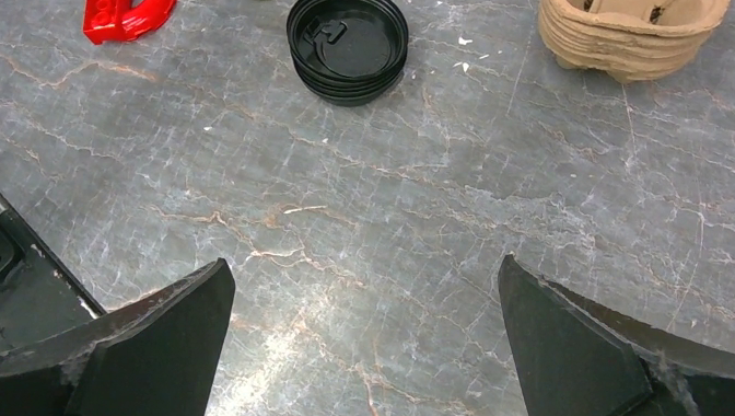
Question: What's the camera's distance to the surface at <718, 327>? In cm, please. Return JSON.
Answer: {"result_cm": 29.4}

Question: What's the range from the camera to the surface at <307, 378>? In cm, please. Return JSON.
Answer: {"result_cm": 32.3}

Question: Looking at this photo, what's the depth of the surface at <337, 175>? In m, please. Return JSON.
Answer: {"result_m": 0.371}

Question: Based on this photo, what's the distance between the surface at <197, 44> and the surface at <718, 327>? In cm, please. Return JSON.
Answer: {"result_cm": 46.5}

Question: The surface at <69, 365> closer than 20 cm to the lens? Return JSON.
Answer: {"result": true}

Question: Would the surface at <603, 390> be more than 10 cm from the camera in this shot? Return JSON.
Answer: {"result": false}

